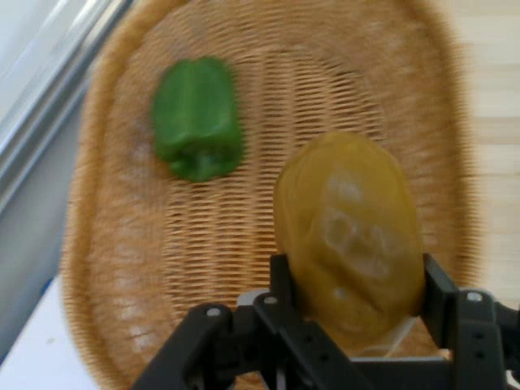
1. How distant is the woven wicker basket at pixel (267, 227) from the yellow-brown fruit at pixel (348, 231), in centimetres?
21.9 centimetres.
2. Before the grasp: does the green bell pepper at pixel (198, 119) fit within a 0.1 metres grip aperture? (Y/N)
Y.
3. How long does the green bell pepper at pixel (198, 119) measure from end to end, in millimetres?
91 millimetres.
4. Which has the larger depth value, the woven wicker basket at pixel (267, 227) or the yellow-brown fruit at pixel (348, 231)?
The woven wicker basket.
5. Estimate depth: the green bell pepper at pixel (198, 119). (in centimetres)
33.6 centimetres.
